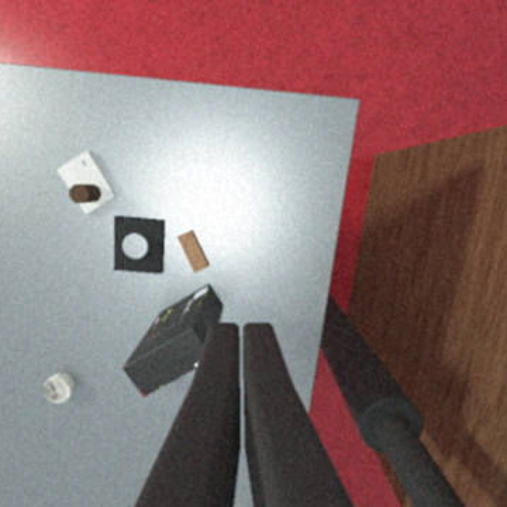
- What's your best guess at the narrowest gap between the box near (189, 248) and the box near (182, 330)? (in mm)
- Approx. 24mm
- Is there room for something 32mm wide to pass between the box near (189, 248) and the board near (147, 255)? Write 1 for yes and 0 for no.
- 0
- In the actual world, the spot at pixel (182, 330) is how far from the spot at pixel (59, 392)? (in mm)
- Approx. 299mm
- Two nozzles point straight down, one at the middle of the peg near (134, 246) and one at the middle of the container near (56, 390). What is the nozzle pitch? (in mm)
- Approx. 247mm
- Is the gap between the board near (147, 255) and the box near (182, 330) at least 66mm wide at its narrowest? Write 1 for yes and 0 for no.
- 0
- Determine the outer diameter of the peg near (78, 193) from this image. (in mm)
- Approx. 23mm
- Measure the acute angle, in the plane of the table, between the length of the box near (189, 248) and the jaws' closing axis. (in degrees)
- Approx. 67 degrees
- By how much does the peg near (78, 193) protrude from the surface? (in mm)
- Approx. 36mm
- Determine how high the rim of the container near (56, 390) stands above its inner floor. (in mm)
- Approx. 15mm
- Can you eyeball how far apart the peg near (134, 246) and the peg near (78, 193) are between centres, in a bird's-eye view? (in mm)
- Approx. 87mm
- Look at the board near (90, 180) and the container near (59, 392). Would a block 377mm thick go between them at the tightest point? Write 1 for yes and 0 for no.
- 0
